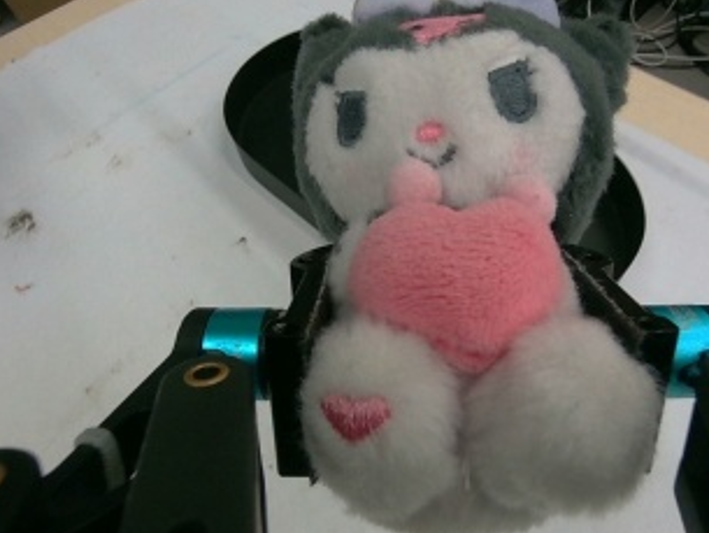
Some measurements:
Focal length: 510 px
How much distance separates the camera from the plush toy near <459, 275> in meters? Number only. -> 0.070
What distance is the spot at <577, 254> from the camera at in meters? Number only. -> 0.106
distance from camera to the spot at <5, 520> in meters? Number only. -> 0.052
